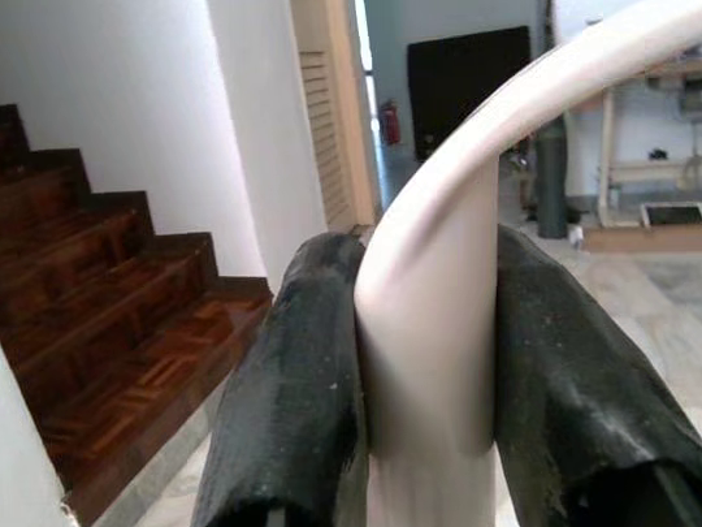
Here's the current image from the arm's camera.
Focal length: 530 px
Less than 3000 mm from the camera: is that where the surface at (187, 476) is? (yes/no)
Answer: yes
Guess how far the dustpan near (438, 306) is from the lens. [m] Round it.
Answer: I'd estimate 0.06 m.
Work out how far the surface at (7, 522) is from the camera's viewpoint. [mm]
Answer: 867 mm, roughly.
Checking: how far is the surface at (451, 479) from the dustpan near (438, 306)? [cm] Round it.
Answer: That's roughly 3 cm.
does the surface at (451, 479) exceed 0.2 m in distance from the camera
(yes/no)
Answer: no
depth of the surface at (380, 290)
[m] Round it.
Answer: Around 0.07 m.
